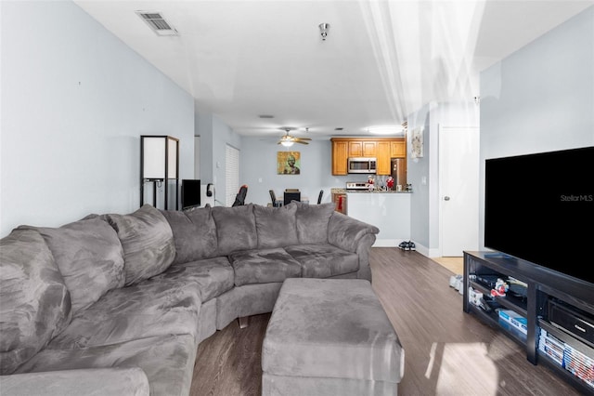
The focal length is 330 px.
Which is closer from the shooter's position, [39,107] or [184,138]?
[39,107]

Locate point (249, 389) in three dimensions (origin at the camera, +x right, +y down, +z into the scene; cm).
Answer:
(-27, 109, 187)

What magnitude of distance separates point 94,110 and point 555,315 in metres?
3.67

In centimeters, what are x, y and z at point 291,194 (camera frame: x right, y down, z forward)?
(-11, -7, 738)

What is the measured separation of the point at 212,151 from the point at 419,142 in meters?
3.85

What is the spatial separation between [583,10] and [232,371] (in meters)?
3.67

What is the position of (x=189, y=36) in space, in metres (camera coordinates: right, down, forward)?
(-0.99, -1.48, 3.02)

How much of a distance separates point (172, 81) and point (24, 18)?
93.3 inches

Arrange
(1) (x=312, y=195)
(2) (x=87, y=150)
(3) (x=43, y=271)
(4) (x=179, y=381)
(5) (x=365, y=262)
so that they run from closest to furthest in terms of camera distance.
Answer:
(4) (x=179, y=381) < (3) (x=43, y=271) < (2) (x=87, y=150) < (5) (x=365, y=262) < (1) (x=312, y=195)

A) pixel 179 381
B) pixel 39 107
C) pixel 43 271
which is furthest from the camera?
pixel 39 107

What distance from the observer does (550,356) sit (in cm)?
206

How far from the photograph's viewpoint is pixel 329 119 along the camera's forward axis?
6816mm

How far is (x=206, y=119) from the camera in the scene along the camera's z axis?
21.0 feet

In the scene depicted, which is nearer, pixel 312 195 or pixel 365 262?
pixel 365 262

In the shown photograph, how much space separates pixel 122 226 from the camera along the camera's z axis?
7.84 feet

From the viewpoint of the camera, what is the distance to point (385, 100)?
5.28m

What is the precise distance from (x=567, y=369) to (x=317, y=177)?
7.85 m

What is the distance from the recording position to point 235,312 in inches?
106

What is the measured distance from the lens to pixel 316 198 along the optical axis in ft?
31.3

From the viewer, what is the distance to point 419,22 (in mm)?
2688

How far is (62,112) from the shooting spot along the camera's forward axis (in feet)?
7.73

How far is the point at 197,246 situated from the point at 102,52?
188 centimetres

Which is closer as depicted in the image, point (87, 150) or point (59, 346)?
point (59, 346)
